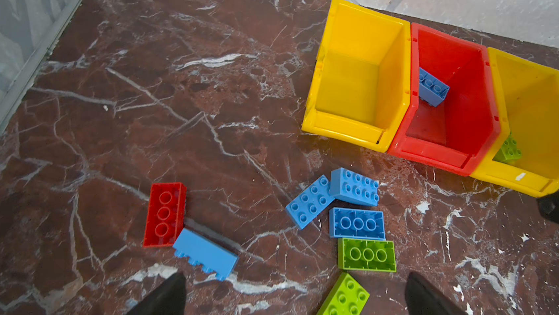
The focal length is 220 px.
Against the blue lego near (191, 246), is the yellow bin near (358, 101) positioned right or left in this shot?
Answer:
right
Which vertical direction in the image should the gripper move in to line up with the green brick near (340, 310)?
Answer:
down
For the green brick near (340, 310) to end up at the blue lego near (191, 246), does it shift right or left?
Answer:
left
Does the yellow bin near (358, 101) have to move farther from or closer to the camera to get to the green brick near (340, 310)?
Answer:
closer
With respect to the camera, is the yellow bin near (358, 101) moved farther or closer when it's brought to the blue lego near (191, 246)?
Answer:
closer
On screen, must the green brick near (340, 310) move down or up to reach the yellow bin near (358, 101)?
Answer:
up
